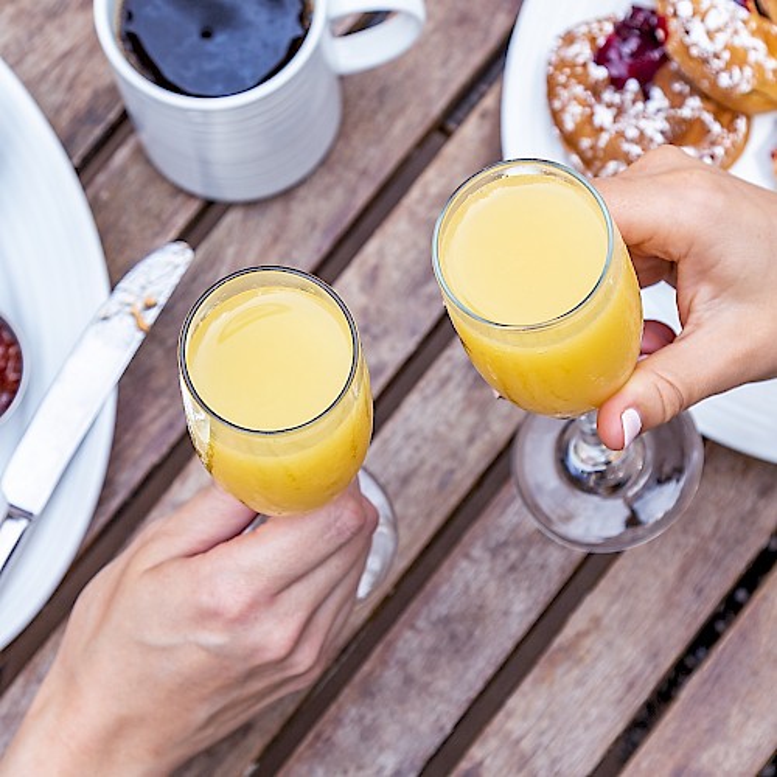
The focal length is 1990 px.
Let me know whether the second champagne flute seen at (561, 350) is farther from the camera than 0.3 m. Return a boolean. True
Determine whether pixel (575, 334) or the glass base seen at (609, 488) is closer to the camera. Pixel (575, 334).
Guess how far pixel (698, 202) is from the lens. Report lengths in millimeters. 612 mm.
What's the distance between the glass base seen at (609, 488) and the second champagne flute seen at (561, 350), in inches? 7 in.
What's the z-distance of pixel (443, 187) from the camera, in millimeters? 724 mm.
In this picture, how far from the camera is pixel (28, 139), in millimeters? 698 mm.
